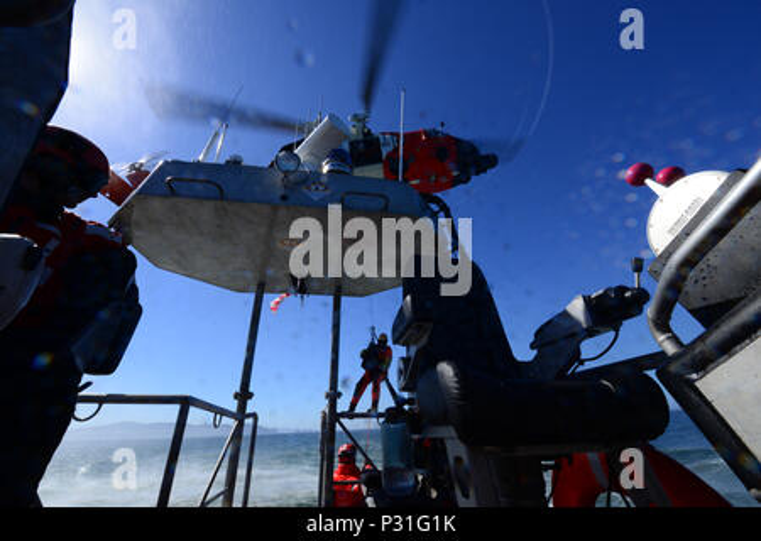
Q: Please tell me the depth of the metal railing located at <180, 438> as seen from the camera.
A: about 91.6 inches
